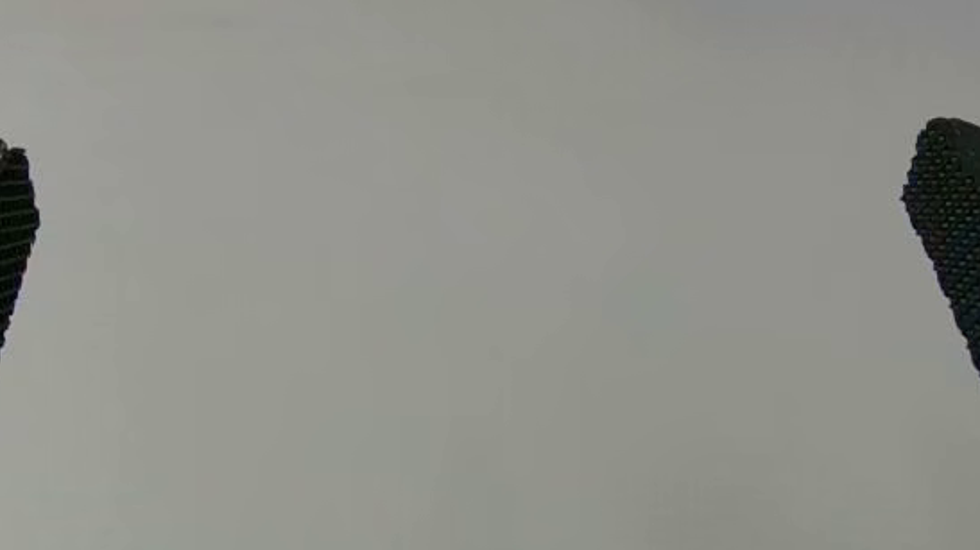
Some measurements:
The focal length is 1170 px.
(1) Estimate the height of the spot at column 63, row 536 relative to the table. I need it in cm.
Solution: 0.0 centimeters.
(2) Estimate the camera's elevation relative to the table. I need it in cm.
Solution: 21.5 centimeters.
